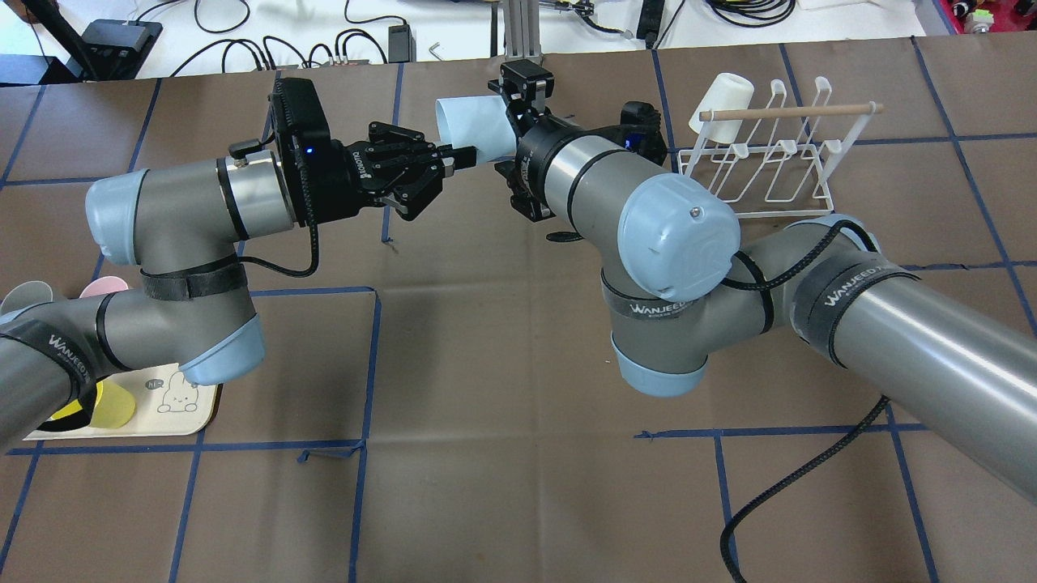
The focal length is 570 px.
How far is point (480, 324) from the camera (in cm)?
86.3
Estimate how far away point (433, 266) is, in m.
0.904
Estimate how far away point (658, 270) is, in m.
0.356
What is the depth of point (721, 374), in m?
0.807
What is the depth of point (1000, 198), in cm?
90.3
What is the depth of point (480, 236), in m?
0.924
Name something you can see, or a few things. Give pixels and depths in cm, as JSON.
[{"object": "white ikea cup", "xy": [728, 91], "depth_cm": 81.9}, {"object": "white wire cup rack", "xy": [784, 162], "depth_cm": 94.7}, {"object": "black power adapter", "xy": [401, 43], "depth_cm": 120.7}]
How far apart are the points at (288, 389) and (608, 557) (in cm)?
50.5
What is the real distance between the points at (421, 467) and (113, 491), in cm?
43.3
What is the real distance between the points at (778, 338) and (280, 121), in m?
0.711
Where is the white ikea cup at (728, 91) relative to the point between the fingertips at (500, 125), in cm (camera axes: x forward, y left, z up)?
20.7, -32.3, 11.0
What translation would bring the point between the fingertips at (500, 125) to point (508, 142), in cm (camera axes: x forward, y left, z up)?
-1.6, -0.9, -2.2
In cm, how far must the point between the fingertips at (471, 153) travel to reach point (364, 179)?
11.6
